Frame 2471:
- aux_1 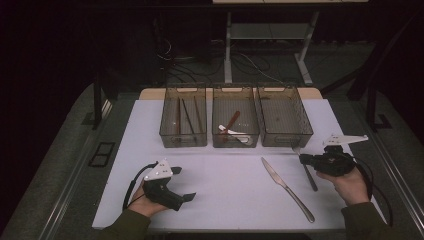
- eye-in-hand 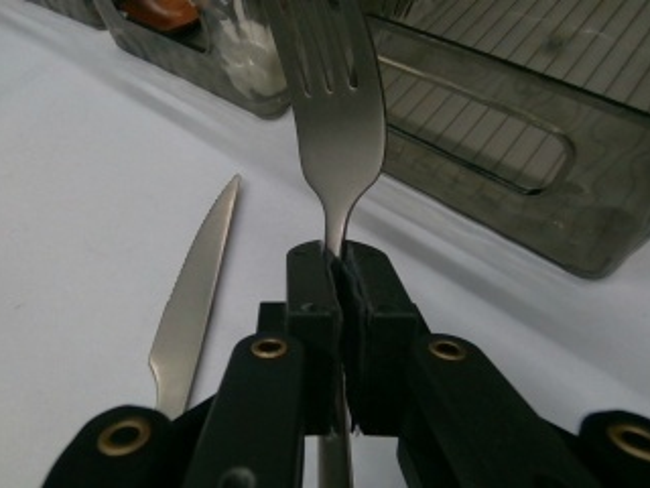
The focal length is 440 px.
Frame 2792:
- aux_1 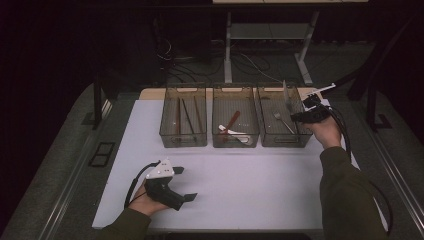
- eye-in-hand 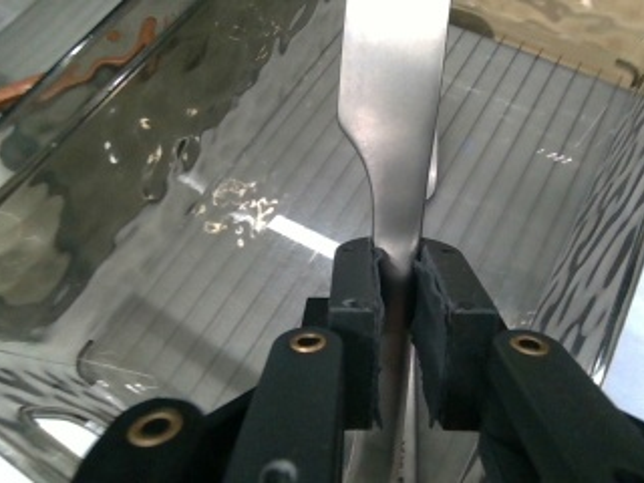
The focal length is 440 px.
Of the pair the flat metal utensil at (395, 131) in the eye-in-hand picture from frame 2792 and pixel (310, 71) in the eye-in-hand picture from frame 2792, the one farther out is pixel (310, 71) in the eye-in-hand picture from frame 2792.
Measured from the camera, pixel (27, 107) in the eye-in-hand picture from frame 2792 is 13.4 centimeters away.
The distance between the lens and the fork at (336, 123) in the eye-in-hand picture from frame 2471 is 9.6 centimeters.
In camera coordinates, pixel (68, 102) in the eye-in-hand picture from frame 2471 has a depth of 26.8 centimeters.
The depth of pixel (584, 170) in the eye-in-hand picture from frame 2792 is 19.1 centimeters.
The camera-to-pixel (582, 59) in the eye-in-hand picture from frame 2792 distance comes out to 21.1 centimeters.
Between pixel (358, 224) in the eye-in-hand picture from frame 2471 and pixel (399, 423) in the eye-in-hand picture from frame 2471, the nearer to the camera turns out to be pixel (399, 423) in the eye-in-hand picture from frame 2471.
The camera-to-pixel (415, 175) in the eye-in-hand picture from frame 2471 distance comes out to 19.8 centimeters.
